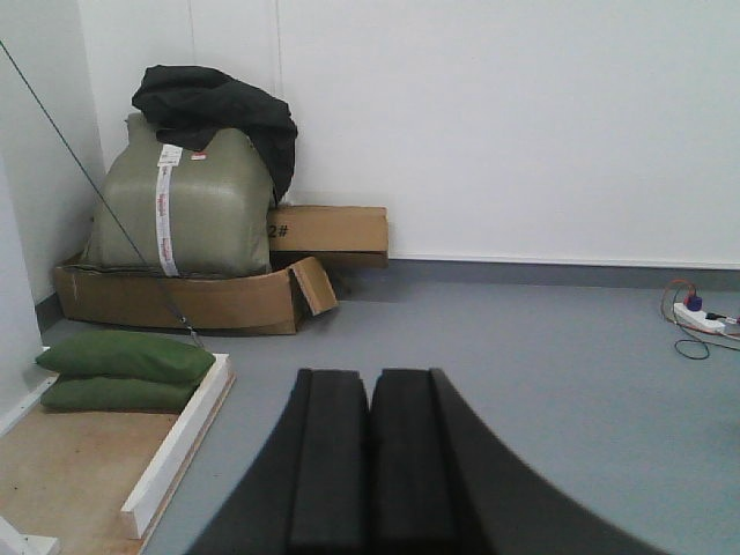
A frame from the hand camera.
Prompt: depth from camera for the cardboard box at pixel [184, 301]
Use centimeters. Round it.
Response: Approx. 196 cm

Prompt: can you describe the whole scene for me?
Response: it's a plain room with white walls and a smooth grey floor. on the left there's a big green bundle with a black cloth on top, sitting in an open cardboard box, with another box beside it and two green cushion-like things on a wooden board in front. a dark gripper pokes in from the bottom, and some wires and a white power strip-looking thing lie on the right.

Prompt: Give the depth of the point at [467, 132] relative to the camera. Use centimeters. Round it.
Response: Approx. 227 cm

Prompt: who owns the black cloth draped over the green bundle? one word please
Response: unknown

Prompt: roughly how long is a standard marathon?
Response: about 42 km

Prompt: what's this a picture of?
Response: a mostly empty room with a grey floor, some cardboard boxes and a big green bundle on the left, seen past a dark gripper.

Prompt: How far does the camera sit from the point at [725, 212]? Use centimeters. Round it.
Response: Approx. 229 cm

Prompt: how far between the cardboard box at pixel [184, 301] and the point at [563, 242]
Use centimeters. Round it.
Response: Approx. 152 cm

